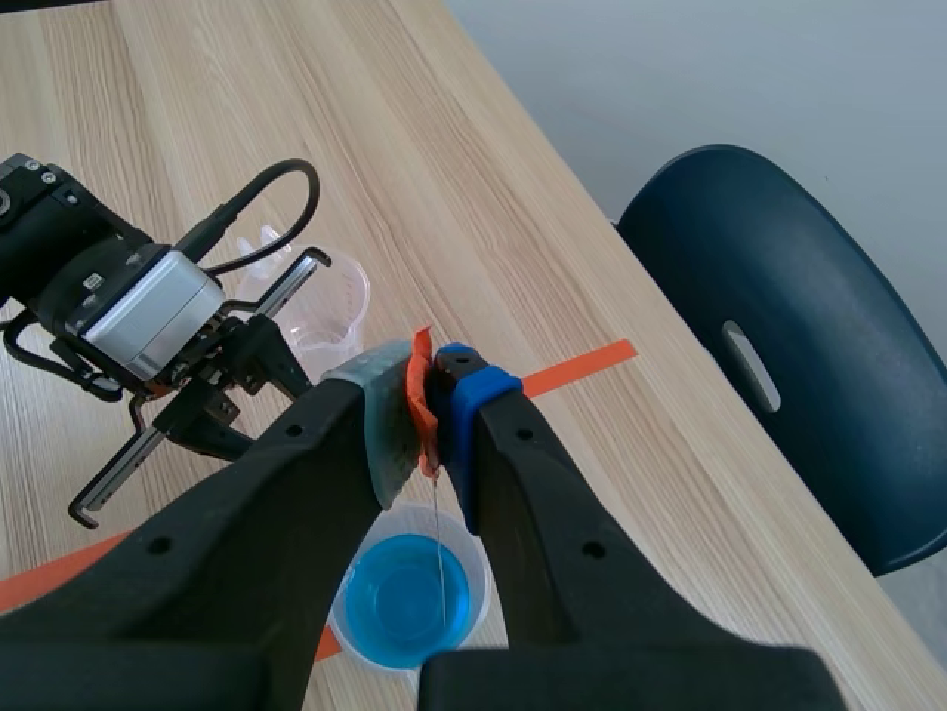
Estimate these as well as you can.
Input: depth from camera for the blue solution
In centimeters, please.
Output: It's about 38.1 cm away.
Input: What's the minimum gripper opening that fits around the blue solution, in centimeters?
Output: Probably around 8.1 cm.
